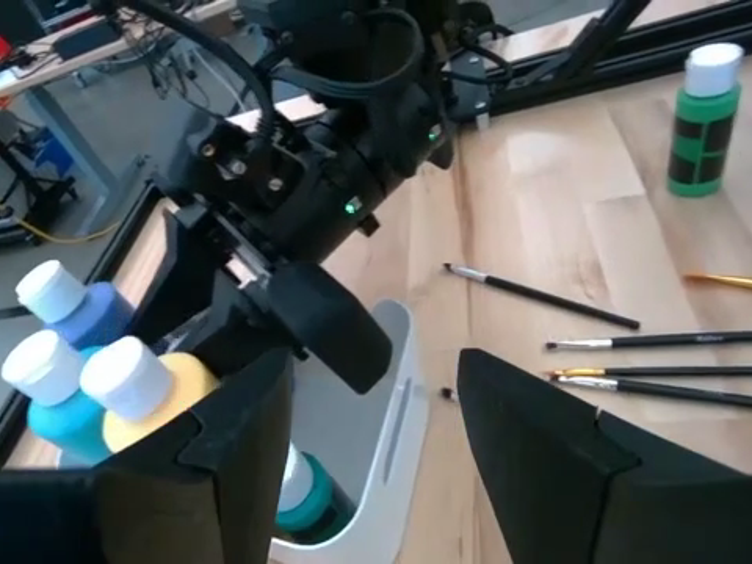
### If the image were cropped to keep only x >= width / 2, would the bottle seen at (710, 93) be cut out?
No.

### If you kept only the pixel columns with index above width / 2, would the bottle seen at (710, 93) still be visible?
Yes.

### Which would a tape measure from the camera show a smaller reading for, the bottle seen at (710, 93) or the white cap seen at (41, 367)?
The white cap.

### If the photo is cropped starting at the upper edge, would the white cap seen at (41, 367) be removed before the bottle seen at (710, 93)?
No.

